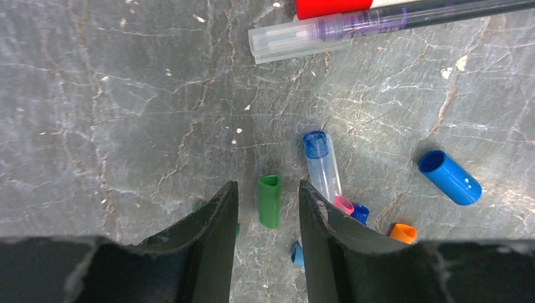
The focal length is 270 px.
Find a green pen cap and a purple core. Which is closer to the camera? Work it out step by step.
Green pen cap: pixel (270, 201), depth: about 15.3 cm
Purple core: pixel (328, 31), depth: about 11.2 cm
Compare the depths: 11.2 < 15.3
Closer: purple core
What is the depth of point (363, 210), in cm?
15.6
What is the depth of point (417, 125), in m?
0.138
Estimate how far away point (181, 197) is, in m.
0.166
